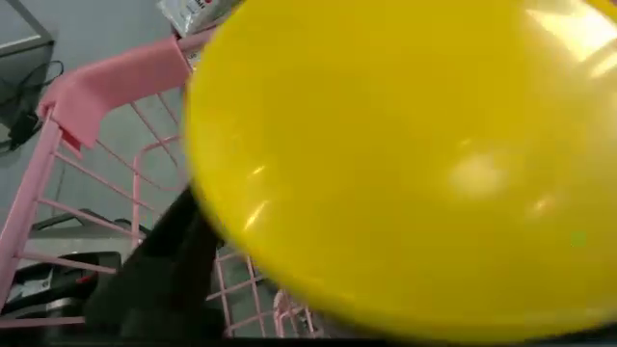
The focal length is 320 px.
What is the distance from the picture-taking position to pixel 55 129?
0.559 ft

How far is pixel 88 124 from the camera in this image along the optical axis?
185 millimetres

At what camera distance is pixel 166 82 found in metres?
0.200

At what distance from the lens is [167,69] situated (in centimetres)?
19.3

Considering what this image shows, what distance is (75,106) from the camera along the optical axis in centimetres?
18.0
